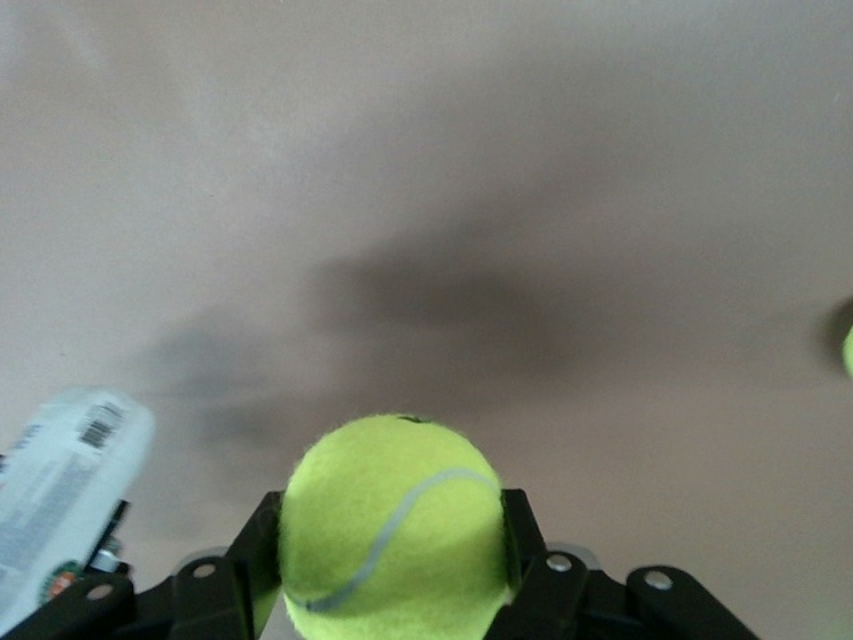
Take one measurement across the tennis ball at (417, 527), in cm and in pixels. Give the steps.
Physical span: about 5.8 cm
Edges: (280, 527), (503, 527)
Span in pixels = 503 - 280 = 223 px
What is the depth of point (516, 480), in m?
0.494
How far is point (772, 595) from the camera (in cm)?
46.5
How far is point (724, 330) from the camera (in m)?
0.361
